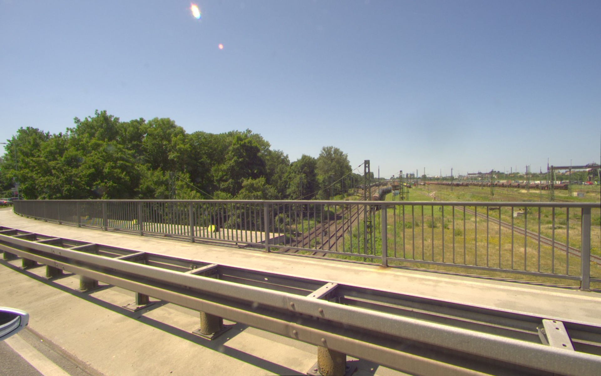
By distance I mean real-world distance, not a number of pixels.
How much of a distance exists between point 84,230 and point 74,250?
7350 mm

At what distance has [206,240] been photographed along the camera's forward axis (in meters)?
7.53

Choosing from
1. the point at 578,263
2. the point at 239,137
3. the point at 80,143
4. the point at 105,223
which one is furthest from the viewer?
the point at 239,137

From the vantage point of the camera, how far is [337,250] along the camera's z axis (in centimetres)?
4467

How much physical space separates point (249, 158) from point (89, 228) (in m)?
59.9

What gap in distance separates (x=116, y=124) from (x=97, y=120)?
333cm

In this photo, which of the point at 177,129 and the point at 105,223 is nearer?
the point at 105,223

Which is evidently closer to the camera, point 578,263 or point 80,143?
point 578,263

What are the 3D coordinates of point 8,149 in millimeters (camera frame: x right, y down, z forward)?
(-51878, -7558, 54522)

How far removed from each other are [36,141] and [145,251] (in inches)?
2452

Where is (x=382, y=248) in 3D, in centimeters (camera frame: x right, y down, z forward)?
(1052, 681, 3965)

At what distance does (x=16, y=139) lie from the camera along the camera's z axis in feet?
184

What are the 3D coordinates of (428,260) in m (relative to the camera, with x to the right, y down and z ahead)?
(15.34, 7.69, 36.77)

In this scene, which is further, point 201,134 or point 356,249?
point 201,134

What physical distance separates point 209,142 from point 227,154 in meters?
5.02

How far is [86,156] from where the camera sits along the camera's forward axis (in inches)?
1735

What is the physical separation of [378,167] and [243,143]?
3141 centimetres

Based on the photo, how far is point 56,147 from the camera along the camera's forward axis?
1663 inches

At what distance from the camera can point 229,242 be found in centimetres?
705

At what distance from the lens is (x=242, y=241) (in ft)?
22.9

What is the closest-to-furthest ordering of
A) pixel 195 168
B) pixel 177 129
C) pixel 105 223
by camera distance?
1. pixel 105 223
2. pixel 177 129
3. pixel 195 168

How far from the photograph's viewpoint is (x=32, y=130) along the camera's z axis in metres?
53.7

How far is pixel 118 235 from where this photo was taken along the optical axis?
29.5 ft
